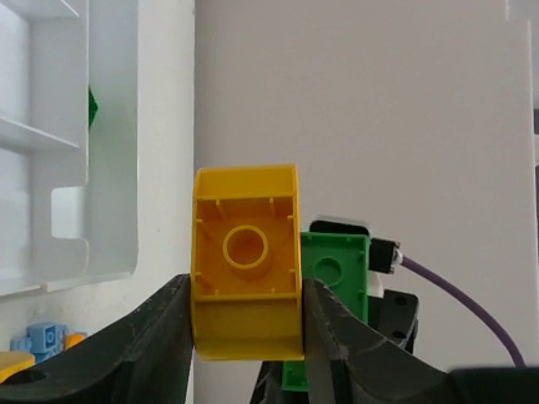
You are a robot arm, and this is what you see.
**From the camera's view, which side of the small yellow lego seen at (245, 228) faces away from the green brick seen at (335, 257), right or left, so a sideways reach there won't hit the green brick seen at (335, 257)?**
left

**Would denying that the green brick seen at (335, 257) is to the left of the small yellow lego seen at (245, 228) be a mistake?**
no

